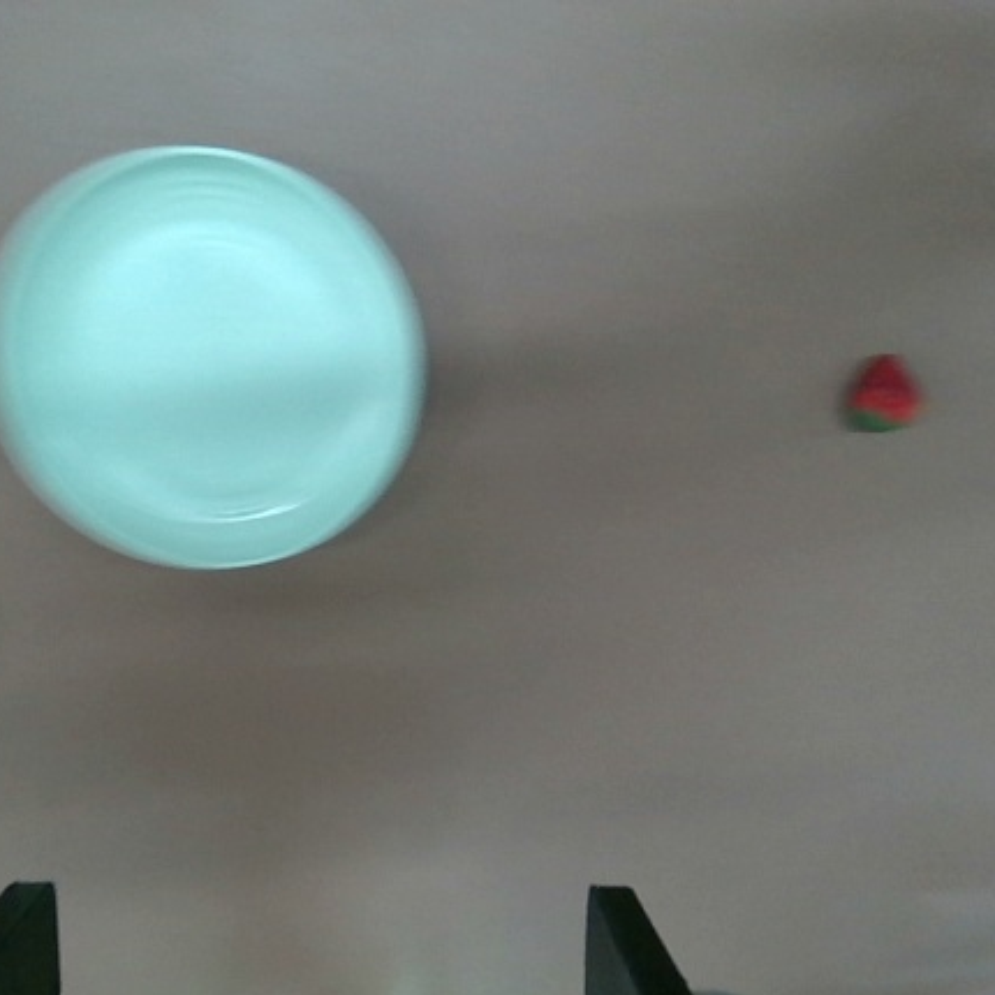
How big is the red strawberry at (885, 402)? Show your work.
Physical size ≈ 3.9 cm
Opposite edges: (885, 355), (885, 429)
Apparent size = 429 − 355 = 74 px
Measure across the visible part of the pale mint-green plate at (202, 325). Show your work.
Physical size ≈ 19.6 cm
Opposite edges: (201, 149), (201, 565)
Apparent size = 565 − 149 = 416 px
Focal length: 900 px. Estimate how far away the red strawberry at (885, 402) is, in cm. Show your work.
Depth = focal length × physical size ÷ apparent size = 900 × 3.9 ÷ 74 = 47.4 cm
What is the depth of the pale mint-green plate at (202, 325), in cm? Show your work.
Depth = focal length × physical size ÷ apparent size = 900 × 19.6 ÷ 416 = 42.4 cm
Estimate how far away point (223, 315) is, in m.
0.433
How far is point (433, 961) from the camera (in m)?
0.606
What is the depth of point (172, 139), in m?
0.407
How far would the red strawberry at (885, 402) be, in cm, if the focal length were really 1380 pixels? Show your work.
Depth = focal length × physical size ÷ apparent size = 1380 × 3.9 ÷ 74 = 72.7 cm
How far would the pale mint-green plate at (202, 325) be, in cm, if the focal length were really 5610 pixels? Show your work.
Depth = focal length × physical size ÷ apparent size = 5610 × 19.6 ÷ 416 = 264.3 cm
